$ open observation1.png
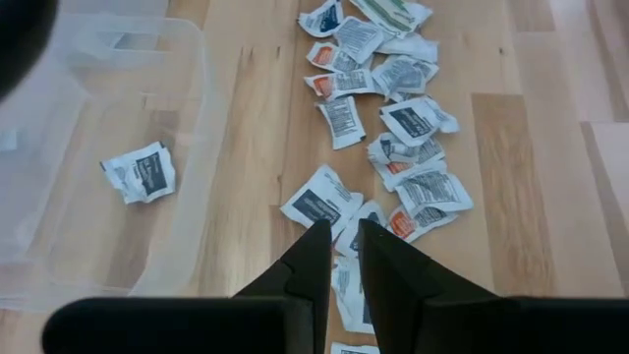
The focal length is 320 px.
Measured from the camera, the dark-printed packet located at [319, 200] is 25.4 cm away.
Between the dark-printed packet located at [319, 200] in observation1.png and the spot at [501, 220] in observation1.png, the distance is 14.3 cm.
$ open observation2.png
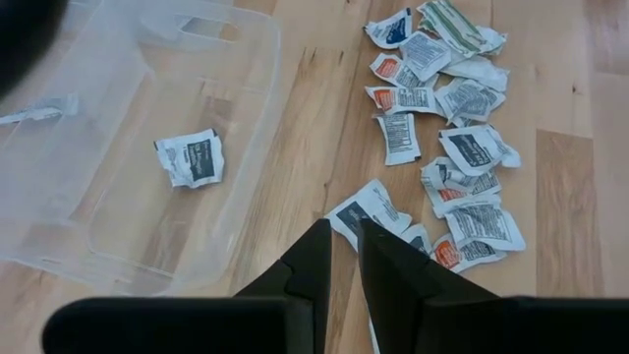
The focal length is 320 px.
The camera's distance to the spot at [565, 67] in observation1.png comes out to 29.3 cm.
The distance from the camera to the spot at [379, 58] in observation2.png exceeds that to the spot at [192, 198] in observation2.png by 4.1 cm.
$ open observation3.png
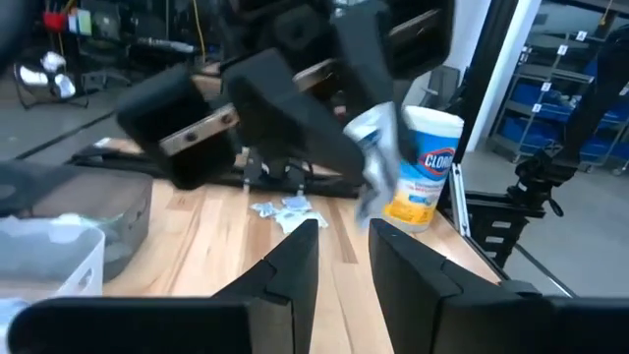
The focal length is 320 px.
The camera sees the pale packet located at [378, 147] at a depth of 13.2 cm.
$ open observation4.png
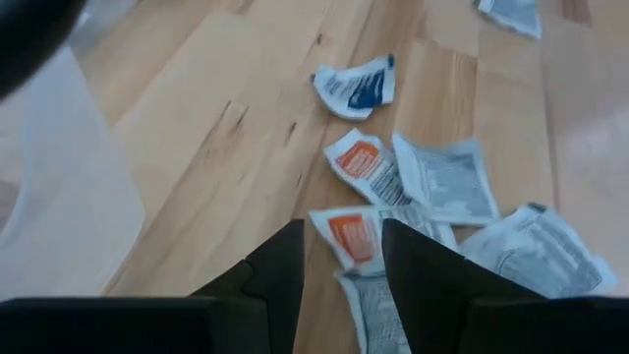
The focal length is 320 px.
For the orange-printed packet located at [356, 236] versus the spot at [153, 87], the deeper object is the spot at [153, 87].
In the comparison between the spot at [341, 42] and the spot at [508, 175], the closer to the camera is the spot at [508, 175].
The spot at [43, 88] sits 15.8 cm from the camera.
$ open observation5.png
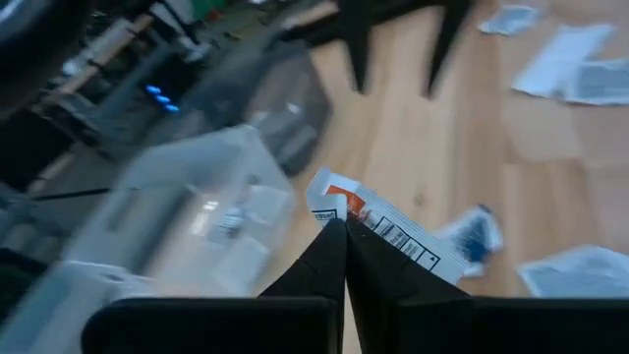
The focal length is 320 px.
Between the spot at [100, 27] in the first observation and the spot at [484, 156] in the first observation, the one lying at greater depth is the spot at [100, 27] in the first observation.
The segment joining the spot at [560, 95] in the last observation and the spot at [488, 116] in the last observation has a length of 5.0 cm.
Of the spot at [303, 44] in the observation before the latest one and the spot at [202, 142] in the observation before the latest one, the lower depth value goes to the spot at [202, 142] in the observation before the latest one.
